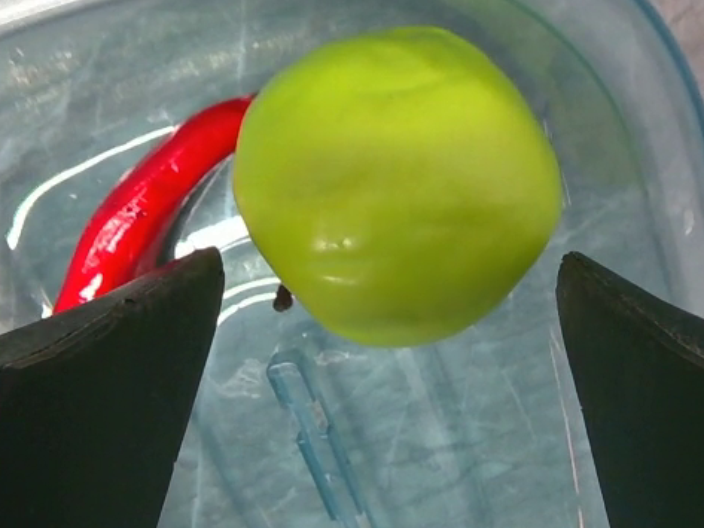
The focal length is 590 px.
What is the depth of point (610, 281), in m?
0.117
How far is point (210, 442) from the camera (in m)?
0.229
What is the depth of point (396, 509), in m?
0.237
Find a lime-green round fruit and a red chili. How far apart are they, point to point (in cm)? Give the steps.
Lime-green round fruit: pixel (399, 197), depth ≈ 12.7 cm
Red chili: pixel (121, 240), depth ≈ 17.4 cm
Difference across the image ≈ 8.5 cm
Depth difference = 17.4 - 12.7 = 4.7 cm
Straight-line distance = √(difference across the image² + depth difference²) = √(8.5² + 4.7²) = 9.7 cm
